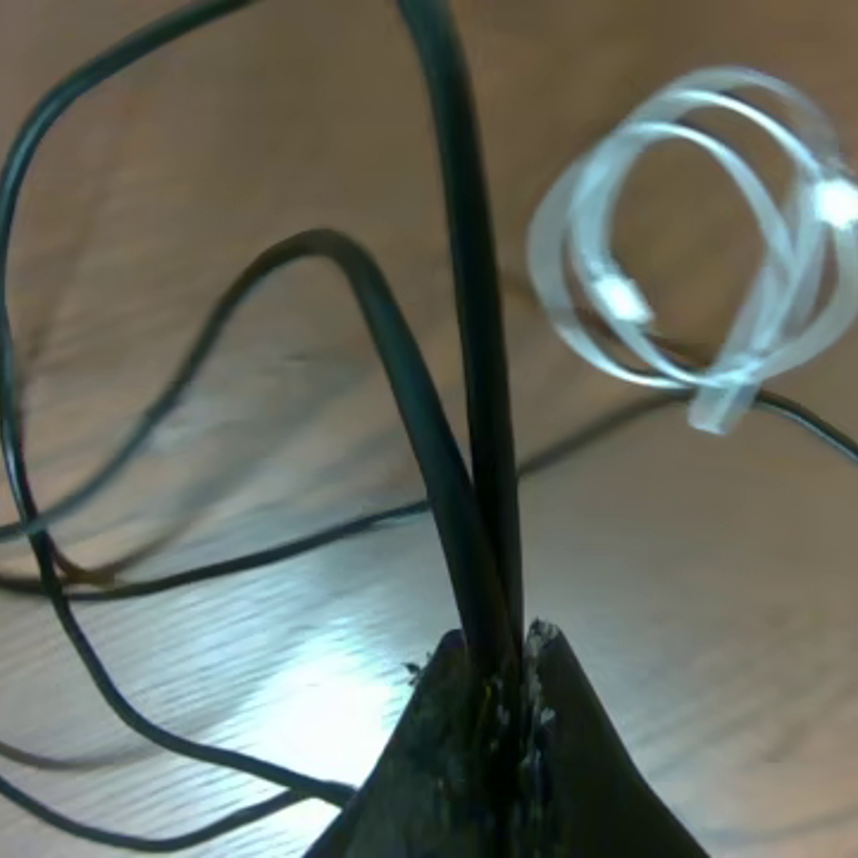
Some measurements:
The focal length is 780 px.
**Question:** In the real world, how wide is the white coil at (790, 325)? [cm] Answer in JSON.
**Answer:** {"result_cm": 12.1}

